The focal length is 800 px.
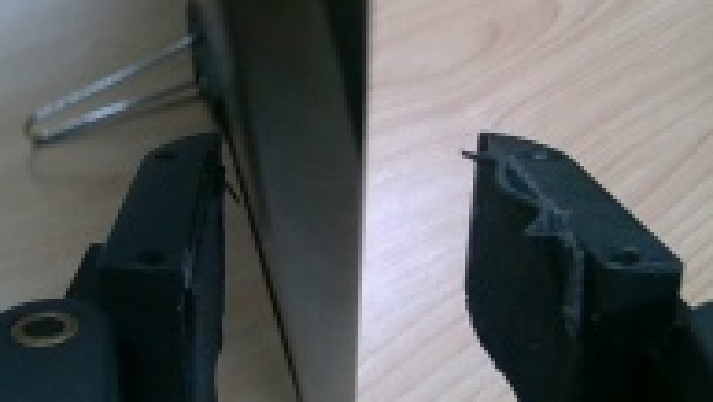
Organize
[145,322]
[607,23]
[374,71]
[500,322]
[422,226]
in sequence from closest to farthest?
1. [145,322]
2. [500,322]
3. [422,226]
4. [374,71]
5. [607,23]

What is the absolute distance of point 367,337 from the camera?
28.3 centimetres

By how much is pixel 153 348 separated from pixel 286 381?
0.195 metres

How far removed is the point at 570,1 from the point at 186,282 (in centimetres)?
37.8

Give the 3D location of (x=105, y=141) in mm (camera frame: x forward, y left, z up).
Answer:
(290, 94, 22)

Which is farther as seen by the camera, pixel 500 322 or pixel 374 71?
pixel 374 71

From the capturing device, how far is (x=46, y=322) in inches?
2.82

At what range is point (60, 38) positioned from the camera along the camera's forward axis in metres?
0.307

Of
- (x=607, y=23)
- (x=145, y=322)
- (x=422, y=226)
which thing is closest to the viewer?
(x=145, y=322)

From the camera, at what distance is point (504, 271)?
98 mm

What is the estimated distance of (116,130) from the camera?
29.4 cm

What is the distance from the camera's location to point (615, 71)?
15.72 inches

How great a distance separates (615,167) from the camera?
36.6 centimetres

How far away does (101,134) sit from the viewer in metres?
0.291

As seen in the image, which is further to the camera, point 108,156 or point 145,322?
point 108,156

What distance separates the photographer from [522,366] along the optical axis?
93mm

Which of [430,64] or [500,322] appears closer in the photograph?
[500,322]

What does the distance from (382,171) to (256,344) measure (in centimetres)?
9.2

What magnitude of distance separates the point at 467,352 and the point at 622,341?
0.716 feet

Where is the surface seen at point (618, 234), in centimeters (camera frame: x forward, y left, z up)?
(8.4, -2.6, -0.3)

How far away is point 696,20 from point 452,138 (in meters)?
0.183

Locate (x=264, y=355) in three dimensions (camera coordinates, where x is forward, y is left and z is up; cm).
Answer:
(26.8, 3.2, -5.2)
